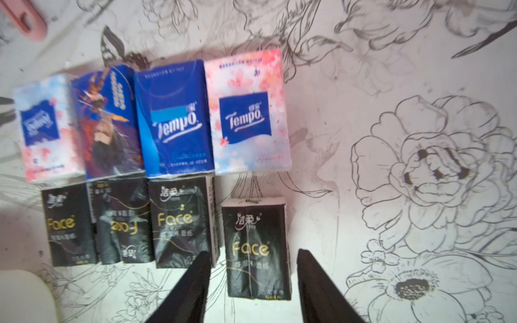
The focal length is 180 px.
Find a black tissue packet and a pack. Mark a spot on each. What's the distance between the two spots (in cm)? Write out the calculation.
Black tissue packet: pixel (254, 218), depth ~ 12.5 cm
Pack: pixel (171, 86), depth ~ 12.5 cm
Offset in the image plane ~ 10.1 cm
Depth offset = 12.5 - 12.5 = 0.0 cm
Straight-line distance = sqrt(offset in the image plane**2 + depth offset**2) = sqrt(10.1**2 + 0.0**2) = 10.1 cm
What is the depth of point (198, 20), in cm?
15.2
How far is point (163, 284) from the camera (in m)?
0.16
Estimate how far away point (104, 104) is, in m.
0.13
